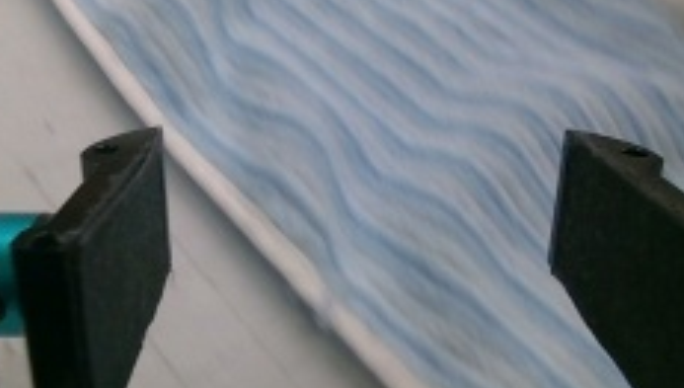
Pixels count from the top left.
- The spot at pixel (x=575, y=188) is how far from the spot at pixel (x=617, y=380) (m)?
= 0.094
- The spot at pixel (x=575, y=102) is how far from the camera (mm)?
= 258
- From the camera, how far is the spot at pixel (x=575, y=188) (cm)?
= 10.1
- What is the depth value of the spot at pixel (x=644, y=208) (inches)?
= 3.3
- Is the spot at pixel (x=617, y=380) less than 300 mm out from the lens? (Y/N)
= Y
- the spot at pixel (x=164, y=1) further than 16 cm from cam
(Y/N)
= Y
